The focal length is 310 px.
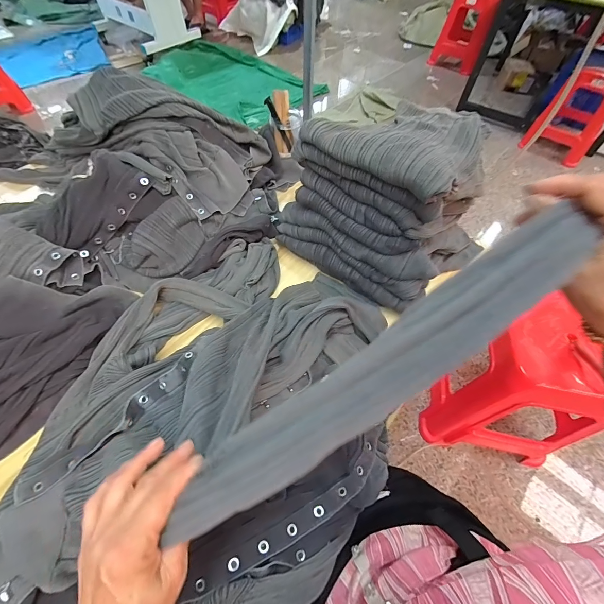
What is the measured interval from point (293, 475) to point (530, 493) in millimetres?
1192

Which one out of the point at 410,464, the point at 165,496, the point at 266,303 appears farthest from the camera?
the point at 410,464

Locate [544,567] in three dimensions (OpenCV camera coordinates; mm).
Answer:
(188, 205, 246)

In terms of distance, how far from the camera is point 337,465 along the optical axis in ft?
1.293

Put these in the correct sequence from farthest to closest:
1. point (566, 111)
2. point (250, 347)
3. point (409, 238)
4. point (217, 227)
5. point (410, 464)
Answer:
point (566, 111) > point (410, 464) > point (217, 227) > point (409, 238) > point (250, 347)

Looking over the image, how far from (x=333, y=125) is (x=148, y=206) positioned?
36.4 cm

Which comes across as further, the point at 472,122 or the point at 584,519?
the point at 584,519

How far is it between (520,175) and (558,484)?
1.727 metres

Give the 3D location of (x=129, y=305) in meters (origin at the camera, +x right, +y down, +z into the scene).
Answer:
(-0.285, 0.005, 0.515)

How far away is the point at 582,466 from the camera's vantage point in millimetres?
1069

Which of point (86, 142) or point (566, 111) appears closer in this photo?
point (86, 142)

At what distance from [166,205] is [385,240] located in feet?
1.306

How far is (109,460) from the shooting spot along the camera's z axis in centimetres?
34.7

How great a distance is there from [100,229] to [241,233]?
0.244 m

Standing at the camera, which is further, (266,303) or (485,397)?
(485,397)

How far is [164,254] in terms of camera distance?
573mm

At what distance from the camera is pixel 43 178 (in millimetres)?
686

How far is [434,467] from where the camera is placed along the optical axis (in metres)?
1.059

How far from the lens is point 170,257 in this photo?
57.7 cm

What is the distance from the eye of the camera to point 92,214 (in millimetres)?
541

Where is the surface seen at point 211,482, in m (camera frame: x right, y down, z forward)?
(-0.069, 0.138, 0.241)

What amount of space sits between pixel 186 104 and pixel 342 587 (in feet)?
2.557

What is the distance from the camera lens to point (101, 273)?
1.731ft
